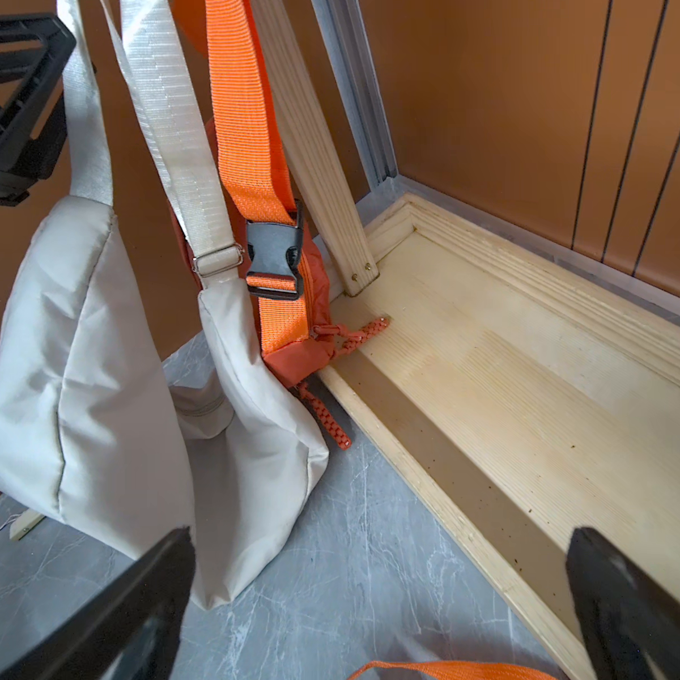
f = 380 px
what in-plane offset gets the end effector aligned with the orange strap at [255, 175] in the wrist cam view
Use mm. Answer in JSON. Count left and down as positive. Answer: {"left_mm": 76, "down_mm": -64}
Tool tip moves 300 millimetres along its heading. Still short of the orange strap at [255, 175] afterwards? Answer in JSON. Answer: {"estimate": false}
